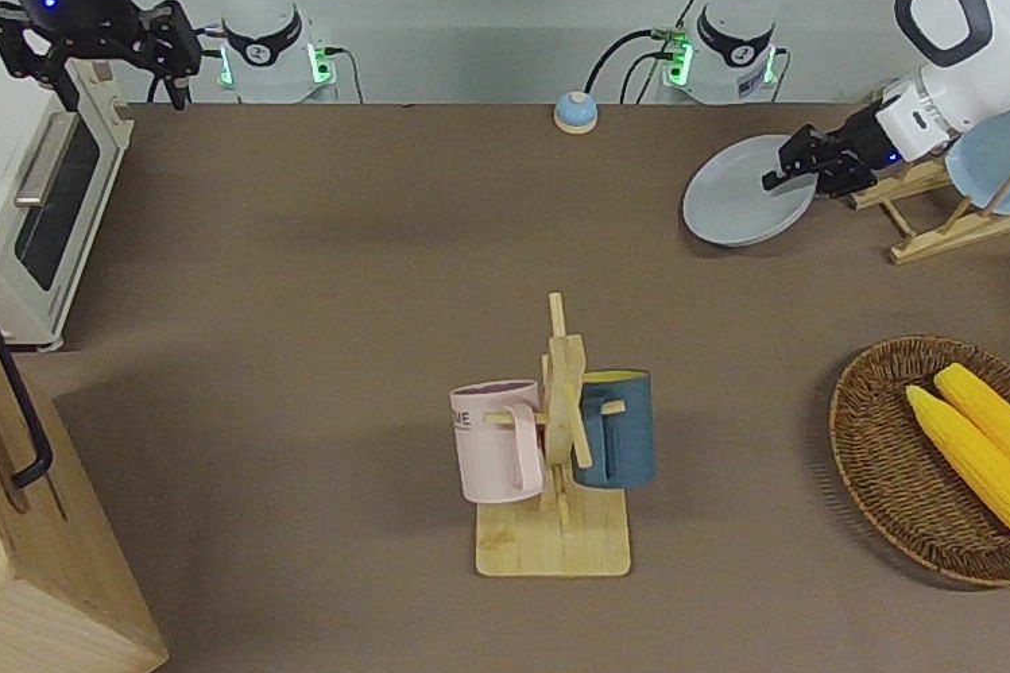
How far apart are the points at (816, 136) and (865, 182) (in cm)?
11.3
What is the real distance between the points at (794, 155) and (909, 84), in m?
0.15
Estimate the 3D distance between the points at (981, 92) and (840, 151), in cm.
16.6
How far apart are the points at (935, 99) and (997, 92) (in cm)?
5.8
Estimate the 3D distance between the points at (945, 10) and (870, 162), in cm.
18.6
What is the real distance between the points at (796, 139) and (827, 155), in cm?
4.2
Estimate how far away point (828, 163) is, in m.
1.00
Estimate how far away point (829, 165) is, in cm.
100.1
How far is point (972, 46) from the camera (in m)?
0.85
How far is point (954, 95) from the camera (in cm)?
88.3
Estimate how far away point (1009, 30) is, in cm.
83.8
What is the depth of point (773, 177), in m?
1.05
